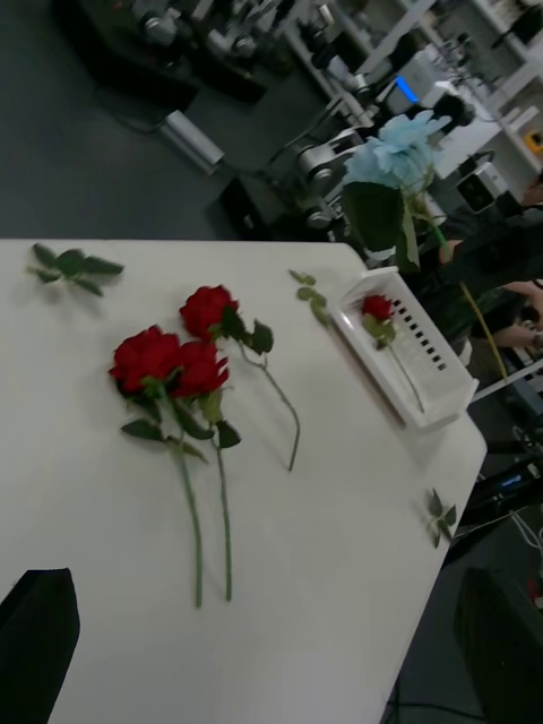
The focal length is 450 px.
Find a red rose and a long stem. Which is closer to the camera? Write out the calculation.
Red rose: at (204, 308), depth ≈ 61.2 cm
Long stem: at (260, 365), depth ≈ 73.3 cm
Depths: 61.2 < 73.3
Closer to the camera: red rose
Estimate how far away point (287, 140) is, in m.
3.99
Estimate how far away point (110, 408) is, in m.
0.51
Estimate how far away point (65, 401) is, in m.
0.47
